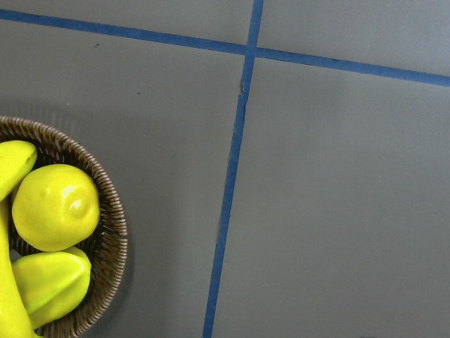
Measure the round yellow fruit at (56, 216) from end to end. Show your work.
Physical size ≈ 7.6 cm
Edges: (49, 165), (61, 250)
Size in pixels = √((61 − 49)² + (250 − 165)²) = 86 px
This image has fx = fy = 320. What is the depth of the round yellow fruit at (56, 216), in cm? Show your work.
Distance = focal length × physical size / size in pixels = 320 × 7.6 / 86 = 28.3 cm
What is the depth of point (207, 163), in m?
0.349
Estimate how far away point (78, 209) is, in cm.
28.8
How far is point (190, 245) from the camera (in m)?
0.356
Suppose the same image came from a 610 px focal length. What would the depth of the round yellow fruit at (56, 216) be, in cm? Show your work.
Distance = focal length × physical size / size in pixels = 610 × 7.6 / 86 = 53.9 cm
